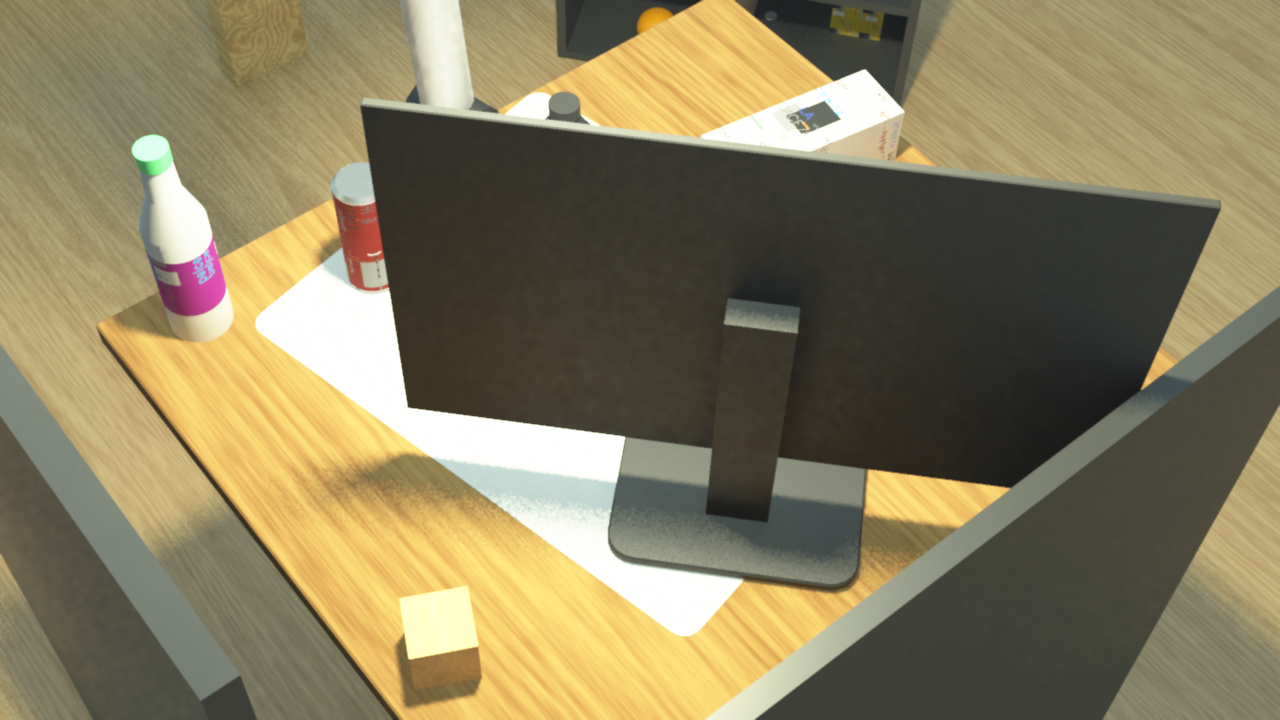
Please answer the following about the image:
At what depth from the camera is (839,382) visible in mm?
1333

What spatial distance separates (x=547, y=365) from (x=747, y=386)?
172 millimetres

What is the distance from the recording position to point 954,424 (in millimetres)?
1355

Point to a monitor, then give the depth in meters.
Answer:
(764, 318), 1.256 meters

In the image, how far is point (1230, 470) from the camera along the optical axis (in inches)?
62.13

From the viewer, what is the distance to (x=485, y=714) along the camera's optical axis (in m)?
1.361

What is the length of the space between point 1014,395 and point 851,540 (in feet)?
0.726

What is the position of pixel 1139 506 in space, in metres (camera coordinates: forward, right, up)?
(1.427, 0.426, -0.125)

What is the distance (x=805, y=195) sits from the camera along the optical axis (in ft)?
3.832

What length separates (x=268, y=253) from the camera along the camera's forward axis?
1651 millimetres

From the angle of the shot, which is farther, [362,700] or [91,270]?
[91,270]

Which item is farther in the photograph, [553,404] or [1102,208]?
[553,404]

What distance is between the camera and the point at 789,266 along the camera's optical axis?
48.43 inches

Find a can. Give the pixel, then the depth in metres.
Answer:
(359, 227), 1.542 metres

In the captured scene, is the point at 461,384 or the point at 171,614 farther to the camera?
the point at 461,384

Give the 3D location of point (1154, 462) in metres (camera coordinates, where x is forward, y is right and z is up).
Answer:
(1.358, 0.418, -0.083)

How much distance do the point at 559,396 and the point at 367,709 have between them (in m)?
1.003

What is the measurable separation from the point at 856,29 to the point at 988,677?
1792mm

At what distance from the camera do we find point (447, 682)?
54.11 inches
